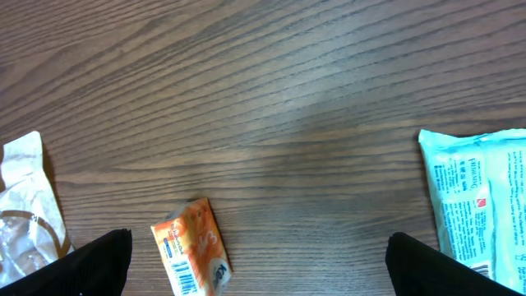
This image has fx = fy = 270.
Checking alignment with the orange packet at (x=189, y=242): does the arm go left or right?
Left
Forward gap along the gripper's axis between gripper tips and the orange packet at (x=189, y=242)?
7.1cm
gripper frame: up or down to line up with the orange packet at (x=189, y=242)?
Down
